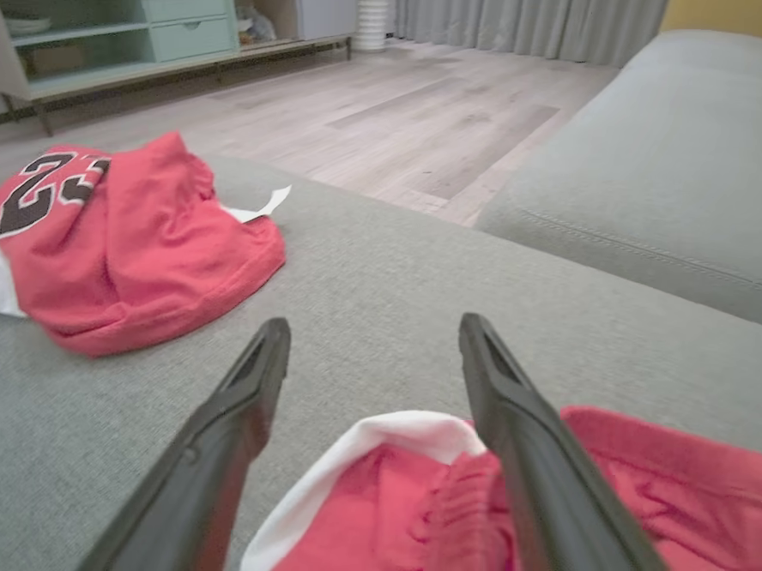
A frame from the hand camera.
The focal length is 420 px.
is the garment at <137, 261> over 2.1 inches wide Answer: yes
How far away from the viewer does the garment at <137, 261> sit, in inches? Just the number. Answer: 10.0
